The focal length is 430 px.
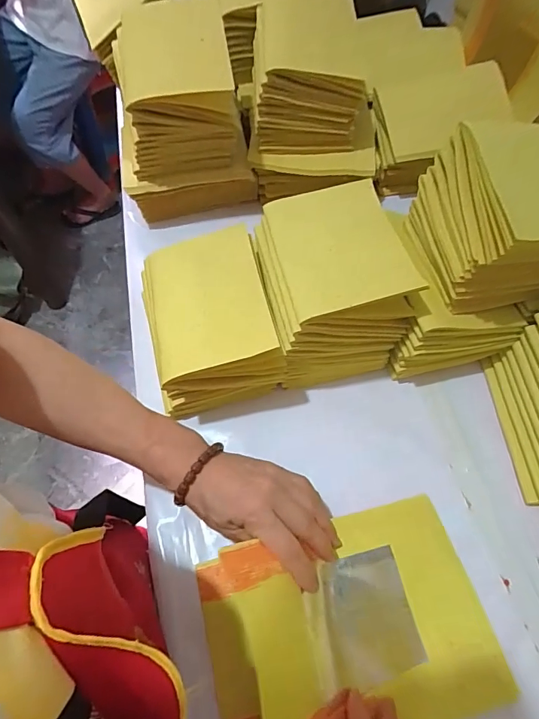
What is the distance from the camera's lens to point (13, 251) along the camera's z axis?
4.786 feet

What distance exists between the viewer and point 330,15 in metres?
0.573

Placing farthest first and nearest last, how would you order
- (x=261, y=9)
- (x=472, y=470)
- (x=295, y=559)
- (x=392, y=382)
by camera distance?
(x=261, y=9) > (x=392, y=382) > (x=472, y=470) > (x=295, y=559)

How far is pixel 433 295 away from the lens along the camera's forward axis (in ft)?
1.339

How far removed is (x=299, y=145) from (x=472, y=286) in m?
0.299

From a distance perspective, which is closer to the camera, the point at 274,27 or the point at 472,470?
the point at 472,470

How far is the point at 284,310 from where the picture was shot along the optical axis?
0.402m

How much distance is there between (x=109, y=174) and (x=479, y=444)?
2.075m

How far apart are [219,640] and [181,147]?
506 mm

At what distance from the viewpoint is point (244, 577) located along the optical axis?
0.917ft

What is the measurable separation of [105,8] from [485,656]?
2.910 ft

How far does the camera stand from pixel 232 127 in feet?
1.590

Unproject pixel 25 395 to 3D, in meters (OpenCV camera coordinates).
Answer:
(-0.180, 0.027, 0.315)

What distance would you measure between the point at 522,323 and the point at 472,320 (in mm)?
54

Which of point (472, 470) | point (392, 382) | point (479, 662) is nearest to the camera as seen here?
point (479, 662)

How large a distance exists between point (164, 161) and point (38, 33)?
1300mm

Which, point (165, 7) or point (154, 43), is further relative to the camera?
point (154, 43)

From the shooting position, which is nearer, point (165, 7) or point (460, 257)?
point (460, 257)

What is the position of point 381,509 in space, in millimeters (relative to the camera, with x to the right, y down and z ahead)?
(101, 136, 387)

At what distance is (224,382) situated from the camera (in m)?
0.396

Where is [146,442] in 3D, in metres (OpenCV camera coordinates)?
(-0.097, 0.066, 0.336)

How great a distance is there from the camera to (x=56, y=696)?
0.153 metres

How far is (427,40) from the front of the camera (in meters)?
0.624
